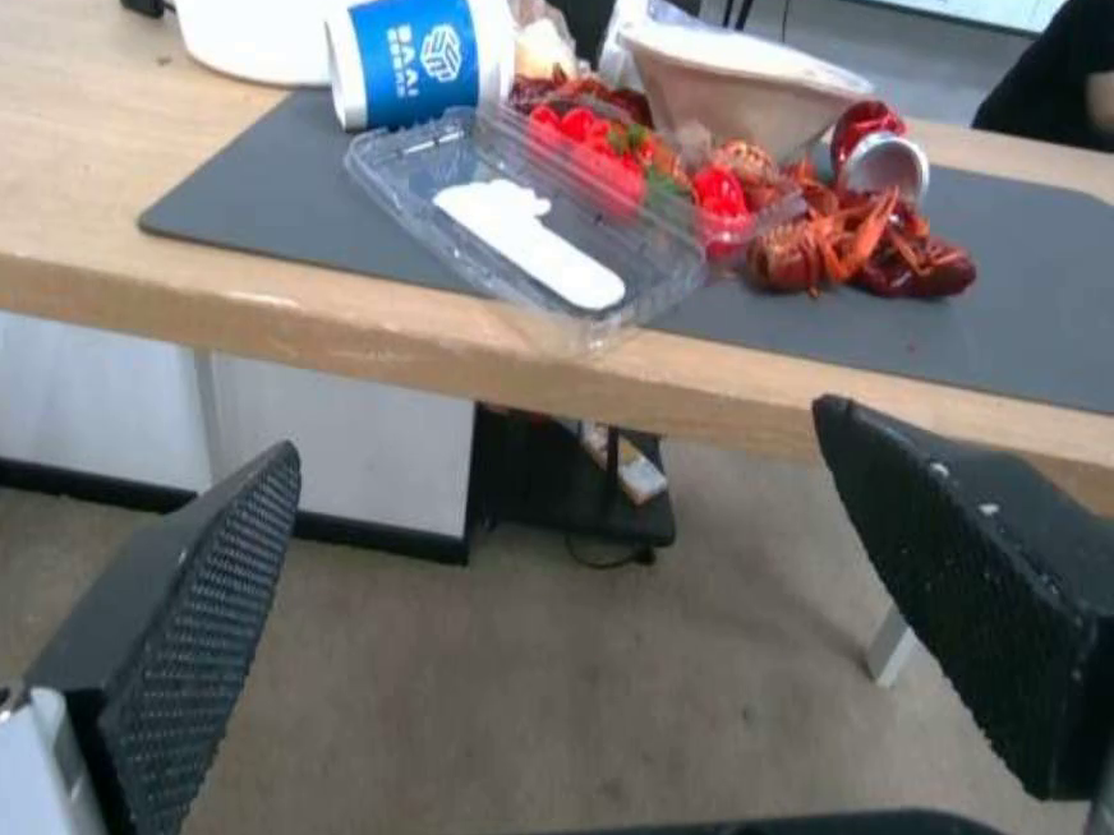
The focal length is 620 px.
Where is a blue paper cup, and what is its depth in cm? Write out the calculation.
Location: (418, 51)
Edges: (331, 77), (511, 28)
Span in the image = sqrt((511 - 331)**2 + (77 - 28)**2) = 187 px
True span ~ 12.2 cm
Distance = focal length * true span / span in the image = 620 * 12.2 / 187 = 40.4 cm
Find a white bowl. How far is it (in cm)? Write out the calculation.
Location: (745, 87)
Edges: (637, 65), (839, 116)
Span in the image = sqrt((839 - 637)**2 + (116 - 65)**2) = 208 px
True span ~ 14.4 cm
Distance = focal length * true span / span in the image = 620 * 14.4 / 208 = 42.9 cm
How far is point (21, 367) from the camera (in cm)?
103.7
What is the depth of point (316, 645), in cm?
100.9
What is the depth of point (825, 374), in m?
0.274
